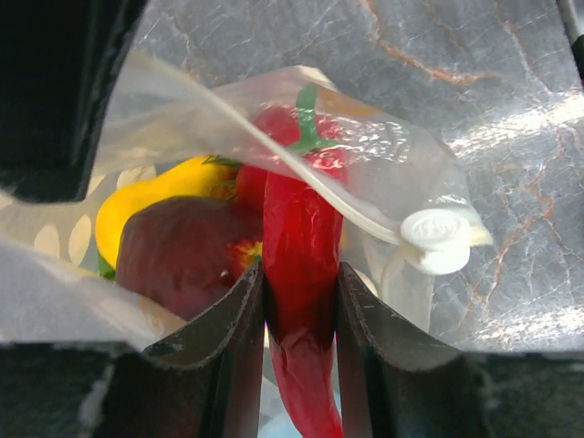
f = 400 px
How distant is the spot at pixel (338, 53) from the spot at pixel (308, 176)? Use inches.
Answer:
around 8.3 inches
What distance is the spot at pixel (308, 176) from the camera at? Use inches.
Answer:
around 4.4 inches
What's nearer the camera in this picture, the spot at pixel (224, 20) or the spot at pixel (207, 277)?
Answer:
the spot at pixel (207, 277)
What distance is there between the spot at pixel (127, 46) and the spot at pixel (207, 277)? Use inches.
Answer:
around 4.4 inches
